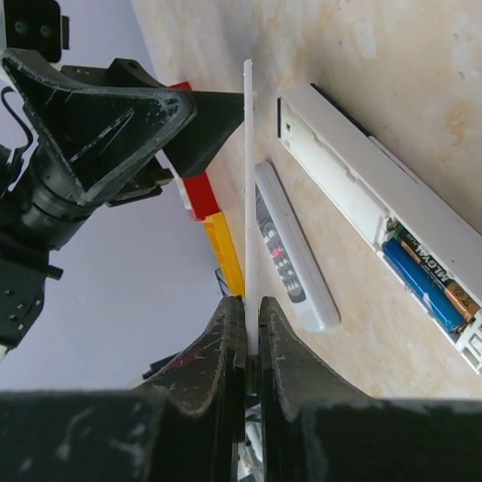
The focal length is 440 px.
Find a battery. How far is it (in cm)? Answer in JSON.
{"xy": [464, 303], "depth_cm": 14.1}
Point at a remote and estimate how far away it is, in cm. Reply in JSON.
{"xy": [310, 298], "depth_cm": 30.9}
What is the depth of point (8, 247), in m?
0.326
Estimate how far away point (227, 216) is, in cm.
54.5
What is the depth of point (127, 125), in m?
0.238
